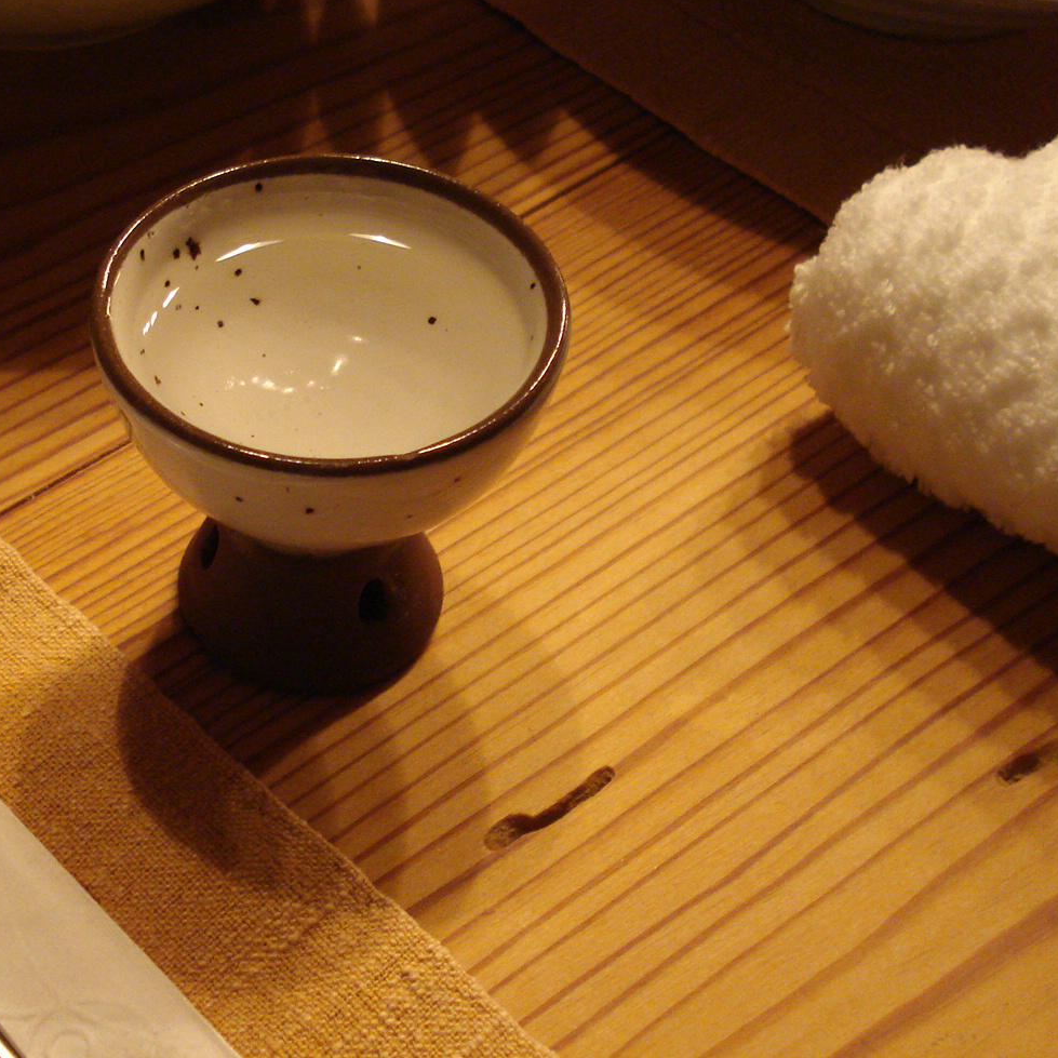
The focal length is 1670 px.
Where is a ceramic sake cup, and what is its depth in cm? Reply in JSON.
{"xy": [325, 396], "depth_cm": 24.2}
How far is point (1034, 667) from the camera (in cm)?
25.7
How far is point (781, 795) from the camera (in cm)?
24.0
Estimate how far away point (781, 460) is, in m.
0.28
